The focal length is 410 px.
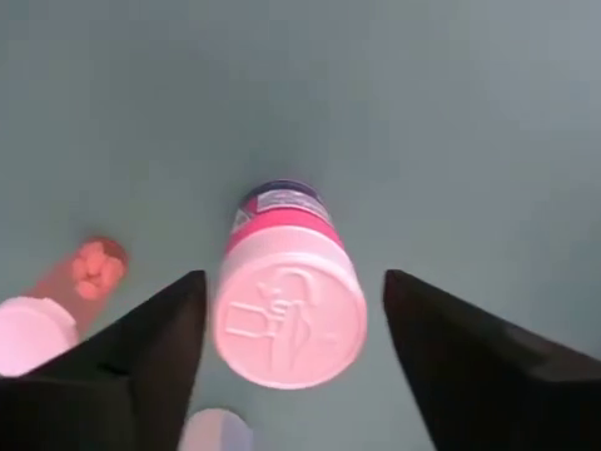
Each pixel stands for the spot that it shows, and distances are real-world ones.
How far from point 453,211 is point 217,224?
0.295 ft

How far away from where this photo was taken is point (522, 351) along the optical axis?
0.228 feet

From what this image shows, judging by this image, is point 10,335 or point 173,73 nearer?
point 10,335

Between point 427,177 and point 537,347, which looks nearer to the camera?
point 537,347

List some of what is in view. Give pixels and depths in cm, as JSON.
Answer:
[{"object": "pink bottle", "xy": [288, 301], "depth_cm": 9.2}]

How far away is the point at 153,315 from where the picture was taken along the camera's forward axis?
0.249ft

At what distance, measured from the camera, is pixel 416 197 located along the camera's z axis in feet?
0.511

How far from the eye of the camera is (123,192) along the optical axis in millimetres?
155

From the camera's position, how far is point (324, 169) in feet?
0.503

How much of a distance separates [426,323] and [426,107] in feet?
0.284

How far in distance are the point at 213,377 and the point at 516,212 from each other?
0.467 ft

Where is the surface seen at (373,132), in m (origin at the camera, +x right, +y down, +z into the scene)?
(0.026, -0.034, 0.149)

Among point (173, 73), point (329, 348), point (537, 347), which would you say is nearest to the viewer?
point (537, 347)

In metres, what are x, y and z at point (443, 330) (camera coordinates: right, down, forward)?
(0.028, 0.020, 0.083)

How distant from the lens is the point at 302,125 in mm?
149

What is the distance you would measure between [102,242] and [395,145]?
0.389ft

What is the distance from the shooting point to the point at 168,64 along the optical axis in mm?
141

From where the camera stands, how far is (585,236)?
160mm
